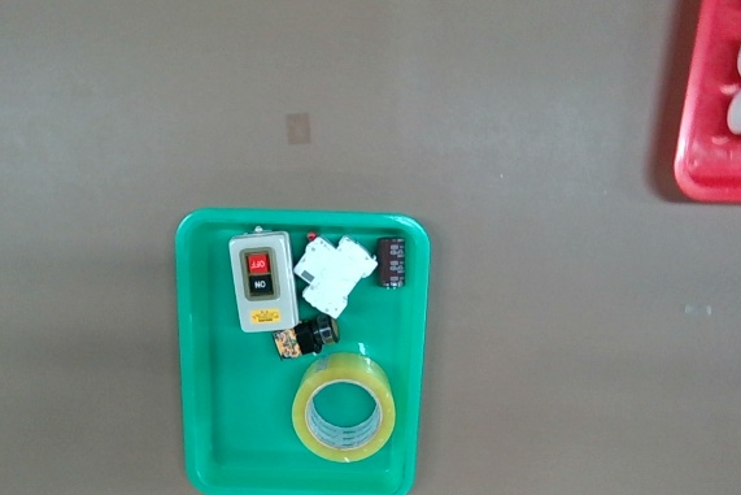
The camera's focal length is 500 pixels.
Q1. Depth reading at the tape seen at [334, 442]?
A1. About 55.7 cm

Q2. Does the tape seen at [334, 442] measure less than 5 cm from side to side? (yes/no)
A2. No

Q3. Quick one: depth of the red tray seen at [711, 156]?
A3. About 50.5 cm

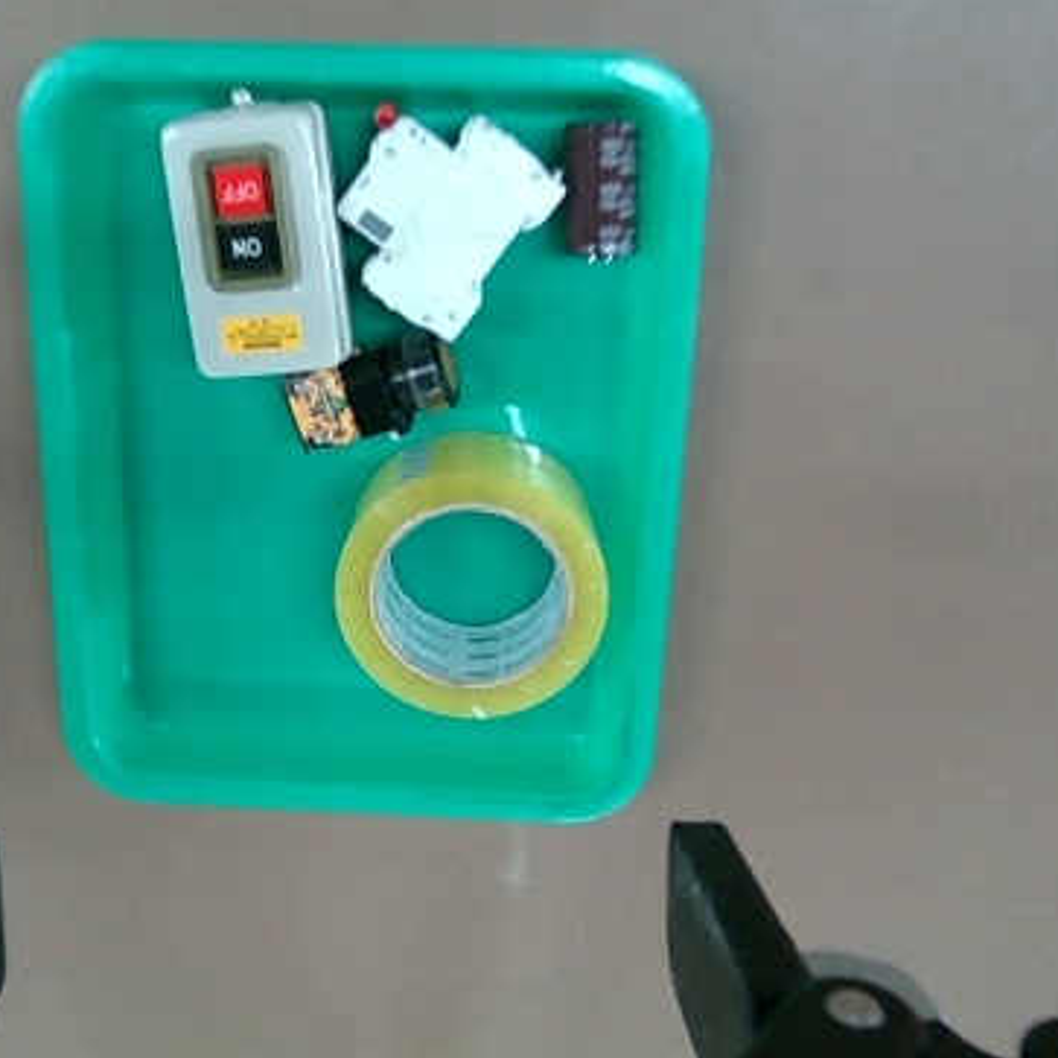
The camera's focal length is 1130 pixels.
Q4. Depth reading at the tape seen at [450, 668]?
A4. About 47.6 cm

